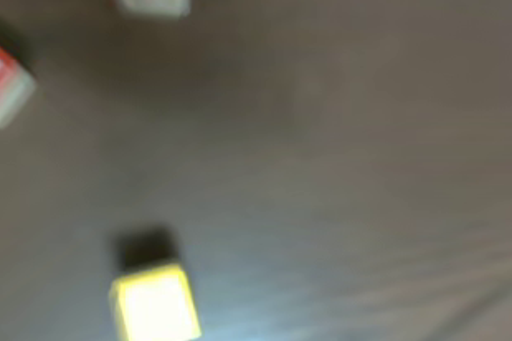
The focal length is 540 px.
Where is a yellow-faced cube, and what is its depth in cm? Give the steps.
Location: (156, 312)
Endpoints: (116, 317), (191, 298)
Apparent size = sqrt((191 - 116)^2 + (317 - 298)^2) = 77 px
True size: about 3.3 cm
Distance = focal length * true size / apparent size = 540 * 3.3 / 77 = 23.1 cm
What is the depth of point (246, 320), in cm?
26.4
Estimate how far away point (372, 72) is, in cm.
26.6
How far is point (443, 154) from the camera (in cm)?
26.9
